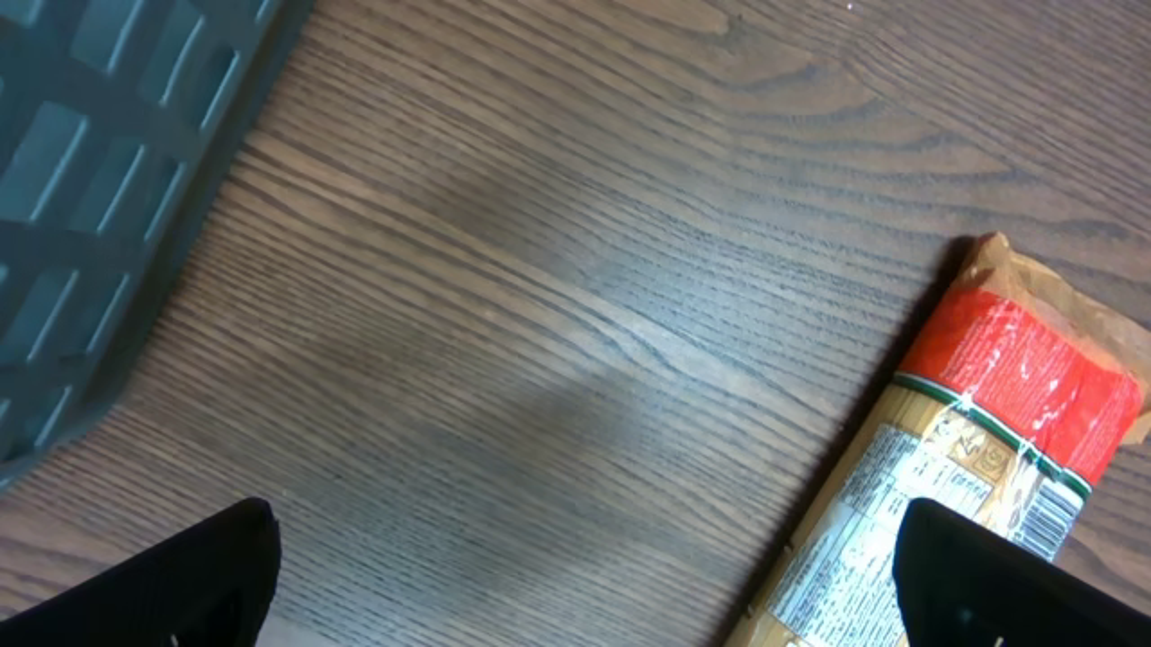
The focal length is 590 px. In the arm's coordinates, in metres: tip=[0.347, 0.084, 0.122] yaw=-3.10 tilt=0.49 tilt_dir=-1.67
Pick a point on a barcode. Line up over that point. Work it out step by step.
Barcode: pixel (1052, 511)
Going straight down, the gripper lands at: (549, 420)
Error right in the picture ≈ 0.180 m
Error up in the picture ≈ -0.030 m
Picture right, in the arm's axes = (cos(yaw), sin(yaw)) = (cos(-3.10), sin(-3.10)) = (-0.999, -0.042)
Picture up, in the arm's axes = (-sin(yaw), cos(yaw)) = (0.042, -0.999)
Move = error right · picture right + error up · picture up = 0.180 · (-0.999, -0.042) + (-0.030) · (0.042, -0.999) = (-0.181, 0.022) m
Goal = tip + move = (0.347, 0.084) + (-0.181, 0.022) = (0.166, 0.106) m
Distance to move = √((-0.181)² + 0.022²) = 0.182 m
Lined up before moving (within 0.02 m)? 0.182 ≥ 0.02, so no
